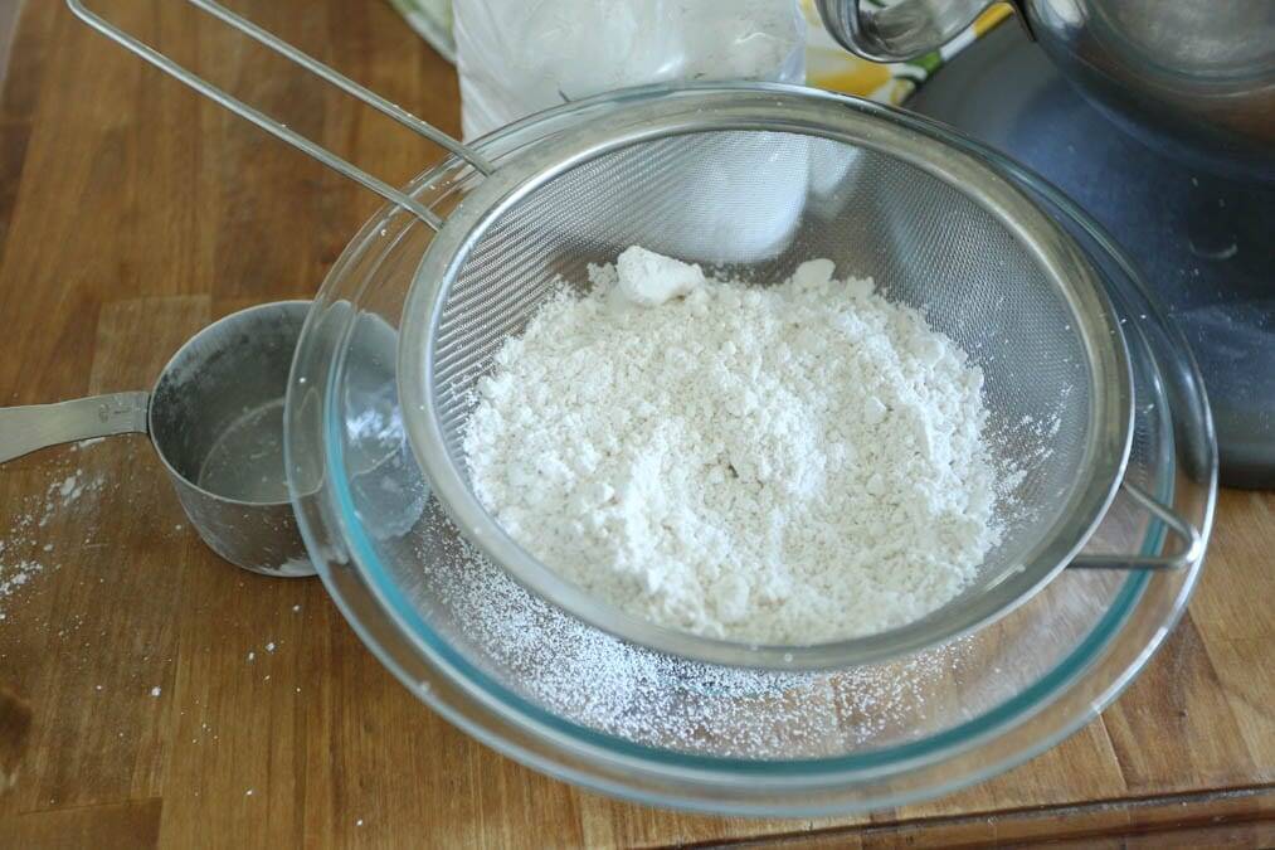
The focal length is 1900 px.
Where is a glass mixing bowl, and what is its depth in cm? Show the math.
Location: (694, 702)
Edges: (298, 516), (1153, 645)
Span in the image = √((1153 - 298)² + (645 - 516)²) = 865 px
Actual span ≈ 22.3 cm
Distance from the camera = focal length · actual span / span in the image = 1900 · 22.3 / 865 = 49.0 cm
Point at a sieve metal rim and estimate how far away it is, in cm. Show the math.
Location: (826, 124)
Edges: (408, 292), (1133, 404)
Span in the image = √((1133 - 408)² + (404 - 292)²) = 734 px
Actual span ≈ 20.0 cm
Distance from the camera = focal length · actual span / span in the image = 1900 · 20.0 / 734 = 51.8 cm
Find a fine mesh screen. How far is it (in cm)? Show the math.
Location: (768, 243)
Edges: (497, 217), (1084, 350)
Span in the image = √((1084 - 497)² + (350 - 217)²) = 602 px
Actual span ≈ 17.7 cm
Distance from the camera = focal length · actual span / span in the image = 1900 · 17.7 / 602 = 55.9 cm
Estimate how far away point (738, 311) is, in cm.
55.8
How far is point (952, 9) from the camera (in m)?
0.518
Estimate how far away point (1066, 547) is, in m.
0.482
